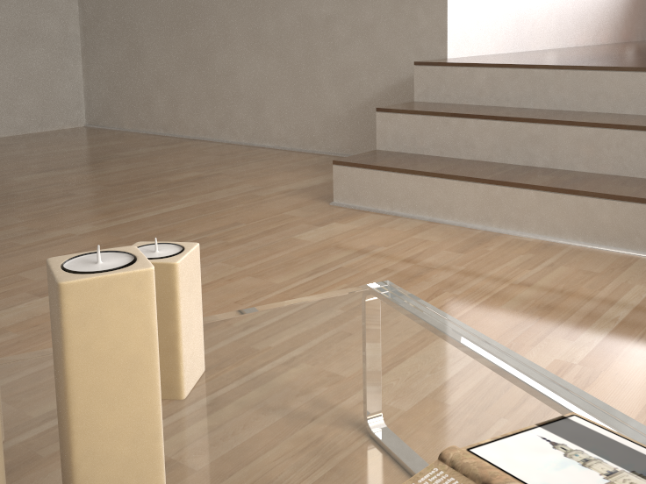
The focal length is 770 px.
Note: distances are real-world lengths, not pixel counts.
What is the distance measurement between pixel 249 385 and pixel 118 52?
3.88 metres

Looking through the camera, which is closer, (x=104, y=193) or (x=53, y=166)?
(x=104, y=193)

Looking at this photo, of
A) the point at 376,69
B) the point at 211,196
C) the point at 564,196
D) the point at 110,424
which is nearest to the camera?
the point at 110,424

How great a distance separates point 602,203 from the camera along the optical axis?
1.99m

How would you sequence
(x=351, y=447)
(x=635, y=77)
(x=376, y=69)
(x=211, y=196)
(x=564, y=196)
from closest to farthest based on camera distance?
(x=351, y=447)
(x=564, y=196)
(x=635, y=77)
(x=211, y=196)
(x=376, y=69)

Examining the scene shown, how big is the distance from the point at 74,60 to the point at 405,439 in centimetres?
430

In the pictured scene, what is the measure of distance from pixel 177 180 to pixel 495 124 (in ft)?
4.23

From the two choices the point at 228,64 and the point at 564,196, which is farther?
the point at 228,64

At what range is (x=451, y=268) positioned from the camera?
1.90 meters

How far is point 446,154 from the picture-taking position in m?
2.54

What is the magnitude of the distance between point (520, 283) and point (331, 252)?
20.4 inches

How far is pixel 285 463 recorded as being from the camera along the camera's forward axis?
2.17ft

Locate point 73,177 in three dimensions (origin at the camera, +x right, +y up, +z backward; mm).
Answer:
(-995, 262, -3132)

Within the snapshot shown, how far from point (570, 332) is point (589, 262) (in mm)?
459

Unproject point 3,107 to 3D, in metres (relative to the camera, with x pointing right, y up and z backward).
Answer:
(-1.74, 0.74, -4.24)

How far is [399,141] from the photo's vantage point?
2646 millimetres

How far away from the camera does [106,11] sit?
14.1 feet

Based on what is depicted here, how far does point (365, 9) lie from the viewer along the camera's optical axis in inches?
126

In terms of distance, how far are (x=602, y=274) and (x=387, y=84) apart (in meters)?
1.63

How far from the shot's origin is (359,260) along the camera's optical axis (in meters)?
1.99

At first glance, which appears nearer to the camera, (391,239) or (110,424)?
(110,424)

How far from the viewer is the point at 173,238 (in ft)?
7.32

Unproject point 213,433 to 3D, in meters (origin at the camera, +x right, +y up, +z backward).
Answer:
(-0.09, -0.16, -0.71)
